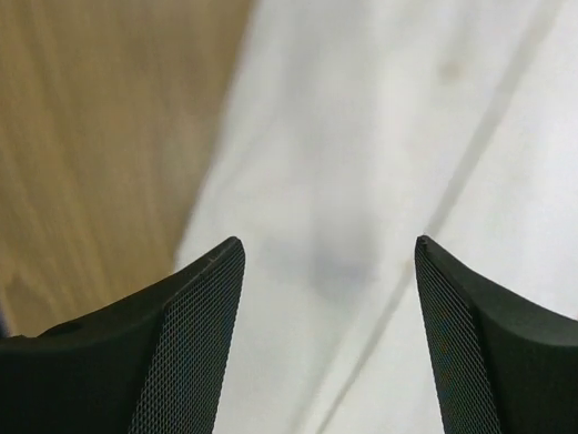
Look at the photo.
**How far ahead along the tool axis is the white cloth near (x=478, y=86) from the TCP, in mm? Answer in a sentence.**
For the fingertips to be even with the white cloth near (x=478, y=86), the arm must advance 99 mm.

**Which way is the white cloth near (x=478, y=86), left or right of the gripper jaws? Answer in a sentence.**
Relative to my fingers, the white cloth near (x=478, y=86) is on my right.

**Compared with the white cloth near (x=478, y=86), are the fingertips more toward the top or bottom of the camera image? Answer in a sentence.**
The fingertips are closer to the bottom edge than the white cloth near (x=478, y=86).

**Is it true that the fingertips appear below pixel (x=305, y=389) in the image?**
No.

